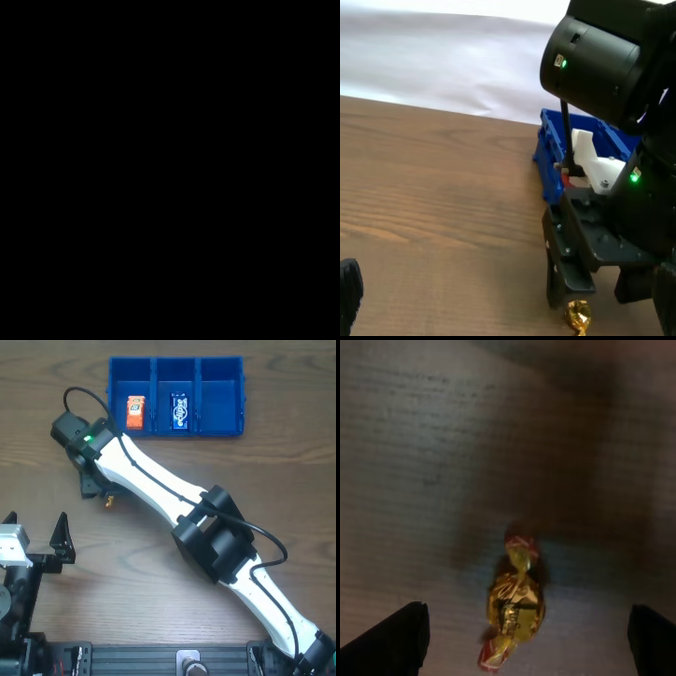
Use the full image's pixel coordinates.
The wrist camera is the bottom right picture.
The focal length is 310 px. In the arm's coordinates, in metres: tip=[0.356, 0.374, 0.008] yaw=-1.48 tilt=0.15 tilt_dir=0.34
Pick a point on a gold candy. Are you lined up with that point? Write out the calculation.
Gold candy: at (514, 601)
Where the gripper would land: (534, 593)
Gap right in the image ~ -0.006 m
Gap up in the image ~ -0.003 m
Image right, in the arm's axes = (cos(yaw), sin(yaw)) = (cos(-1.48), sin(-1.48)) = (0.091, -0.996)
Image up, in the arm's axes = (-sin(yaw), cos(yaw)) = (0.996, 0.091)
Move = gap right * image right + gap up * image up = -0.006 * (0.091, -0.996) + (-0.003) * (0.996, 0.091) = (-0.004, 0.006) m
Target = tip + move = (0.356, 0.374) + (-0.004, 0.006) = (0.352, 0.380) m
Distance to move = sqrt((-0.004)**2 + 0.006**2) = 0.007 m
Lined up (within 0.02 m)? 0.007 < 0.02, so yes
